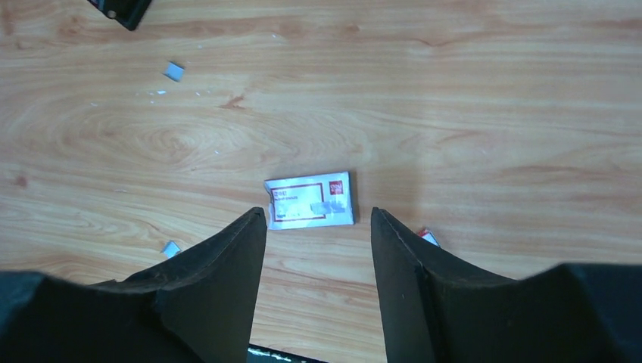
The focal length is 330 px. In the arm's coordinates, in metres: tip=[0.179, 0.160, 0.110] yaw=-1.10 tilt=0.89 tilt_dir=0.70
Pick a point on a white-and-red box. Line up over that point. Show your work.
White-and-red box: pixel (310, 200)
Going straight down, the gripper lands at: (344, 201)
Offset right in the picture ≈ -0.025 m
Offset up in the picture ≈ 0.001 m
Picture right, in the arm's axes = (cos(yaw), sin(yaw)) = (cos(-1.10), sin(-1.10)) = (0.454, -0.891)
Picture up, in the arm's axes = (-sin(yaw), cos(yaw)) = (0.891, 0.454)
Move = offset right · picture right + offset up · picture up = -0.025 · (0.454, -0.891) + 0.001 · (0.891, 0.454) = (-0.010, 0.023) m
New position = tip + move = (0.179, 0.160) + (-0.010, 0.023) = (0.169, 0.183) m
Length of the move = √((-0.010)² + 0.023²) = 0.025 m
Already lined up (within 0.02 m)? 0.025 ≥ 0.02, so no
